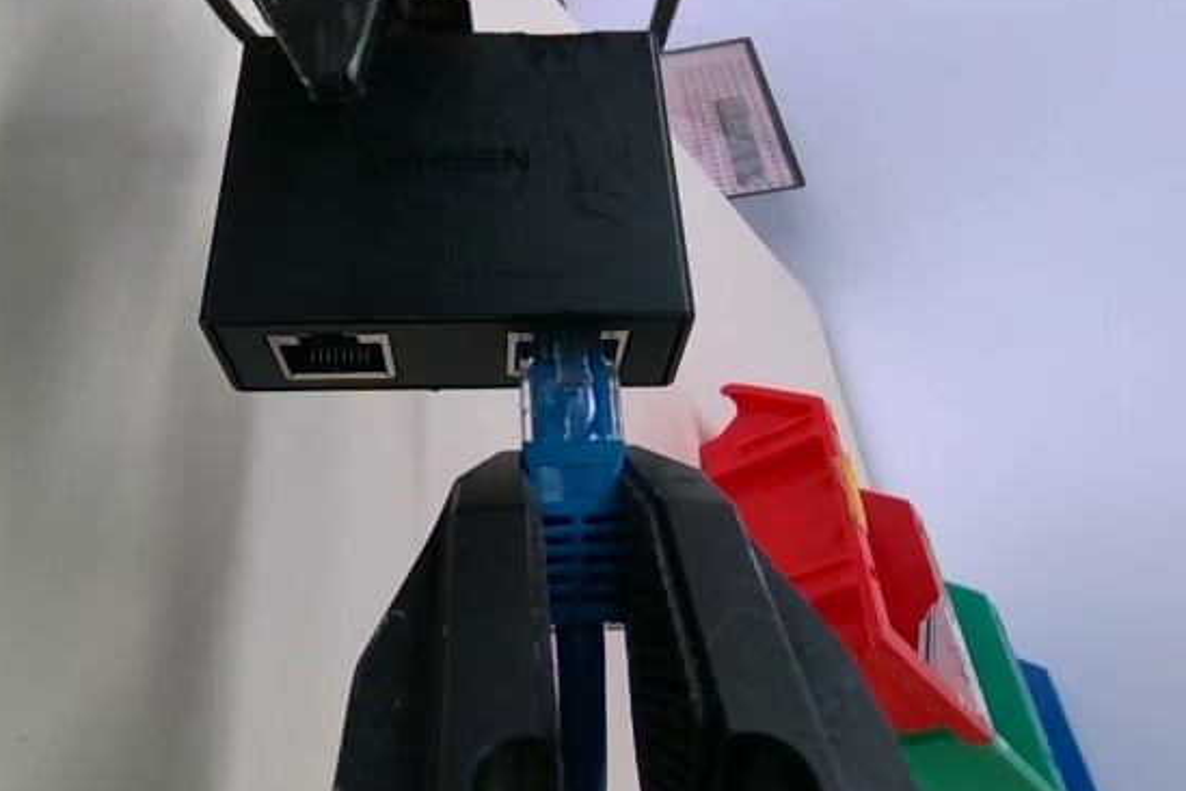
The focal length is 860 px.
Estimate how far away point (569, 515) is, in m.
0.092
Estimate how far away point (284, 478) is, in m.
0.232
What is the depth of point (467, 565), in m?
0.073
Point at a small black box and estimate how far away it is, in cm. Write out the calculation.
Position in the image: (463, 210)
Edge pixels: (218, 213), (676, 209)
Apparent size = √((676 - 218)² + (213 - 209)²) = 458 px
Real size ≈ 6.2 cm
Distance = focal length × real size / apparent size = 860 × 6.2 / 458 = 11.6 cm
